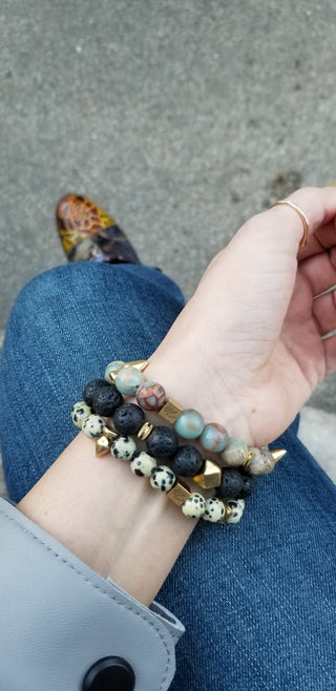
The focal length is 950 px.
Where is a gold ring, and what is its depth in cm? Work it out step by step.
Pixel: (301, 216)
Endpoints: (286, 200), (308, 239)
Span in the image = √((308 − 286)² + (239 − 200)²) = 45 px
True span ≈ 1.9 cm
Distance from the camera = focal length × true span ÷ span in the image = 950 × 1.9 ÷ 45 = 40.1 cm
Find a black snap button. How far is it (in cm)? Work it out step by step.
Pixel: (109, 675)
Endpoints: (84, 678), (133, 673)
Span in the image = √((133 − 84)² + (678 − 673)²) = 49 px
True span ≈ 1.7 cm
Distance from the camera = focal length × true span ÷ span in the image = 950 × 1.7 ÷ 49 = 33.0 cm
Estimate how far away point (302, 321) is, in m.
0.436
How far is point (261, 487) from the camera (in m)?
0.399
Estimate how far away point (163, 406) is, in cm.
35.2
